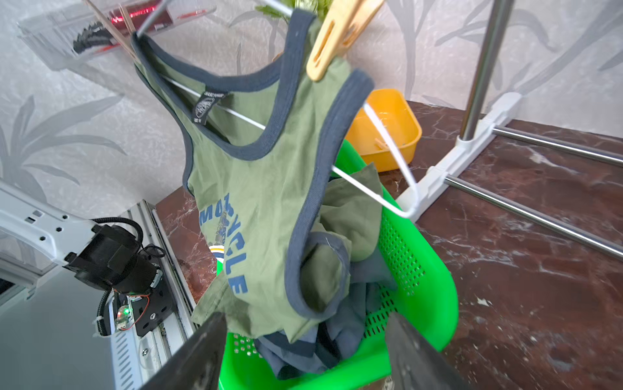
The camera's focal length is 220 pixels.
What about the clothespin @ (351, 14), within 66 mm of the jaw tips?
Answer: no
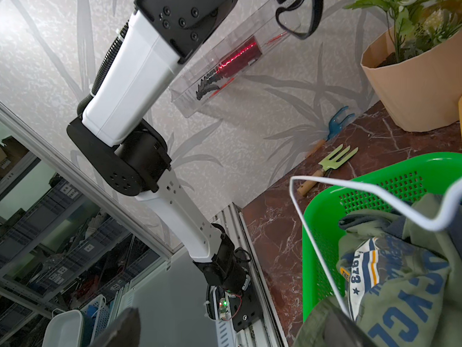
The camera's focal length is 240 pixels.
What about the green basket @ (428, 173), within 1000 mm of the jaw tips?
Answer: yes
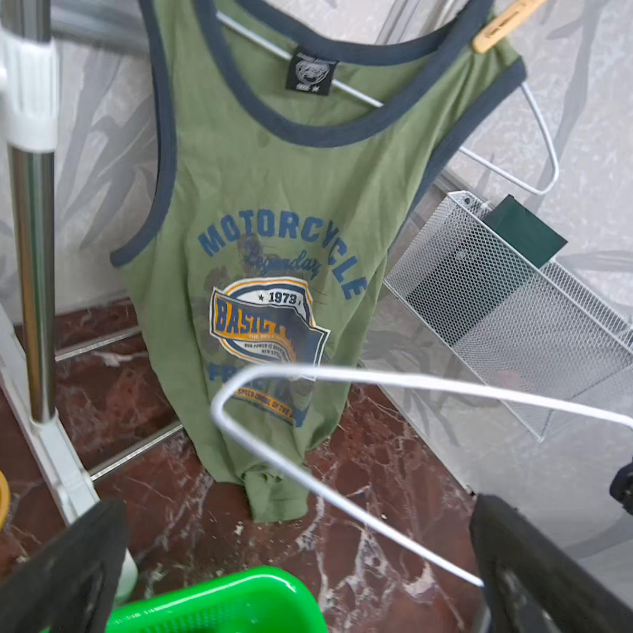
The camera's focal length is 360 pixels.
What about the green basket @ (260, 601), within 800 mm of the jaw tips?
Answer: yes
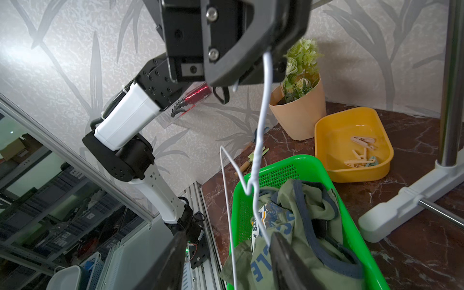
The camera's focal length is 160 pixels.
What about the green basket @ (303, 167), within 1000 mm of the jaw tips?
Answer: yes
